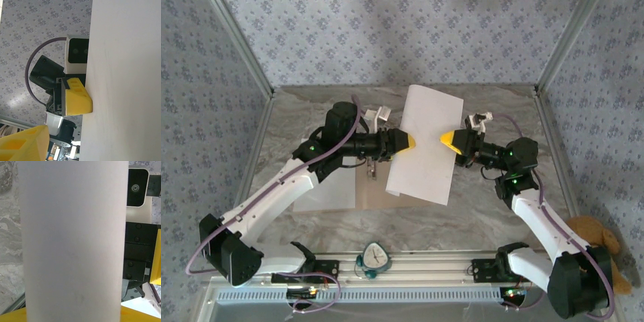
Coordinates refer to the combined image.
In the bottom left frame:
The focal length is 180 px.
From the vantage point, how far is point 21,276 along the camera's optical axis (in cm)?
52.0

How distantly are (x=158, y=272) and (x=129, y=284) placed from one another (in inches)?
6.34

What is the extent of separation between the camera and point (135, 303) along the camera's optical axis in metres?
0.341

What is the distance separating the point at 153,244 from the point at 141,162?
48.4cm

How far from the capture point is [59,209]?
0.142 feet

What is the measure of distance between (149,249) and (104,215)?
17.8 centimetres

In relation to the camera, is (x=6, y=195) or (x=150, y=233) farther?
(x=6, y=195)

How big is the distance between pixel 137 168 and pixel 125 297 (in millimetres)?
226

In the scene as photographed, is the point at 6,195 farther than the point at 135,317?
Yes

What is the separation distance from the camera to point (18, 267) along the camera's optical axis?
0.512 m

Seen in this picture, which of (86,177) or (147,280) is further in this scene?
(147,280)

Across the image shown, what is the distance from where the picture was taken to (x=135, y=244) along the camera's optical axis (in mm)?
210

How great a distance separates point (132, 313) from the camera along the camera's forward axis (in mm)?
76

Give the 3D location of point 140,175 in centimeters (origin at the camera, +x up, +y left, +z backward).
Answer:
(7.1, -6.5, -19.6)

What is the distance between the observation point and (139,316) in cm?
7.3

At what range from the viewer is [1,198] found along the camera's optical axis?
474 millimetres

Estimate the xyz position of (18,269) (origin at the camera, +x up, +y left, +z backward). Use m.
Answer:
(-0.083, 0.180, -0.510)
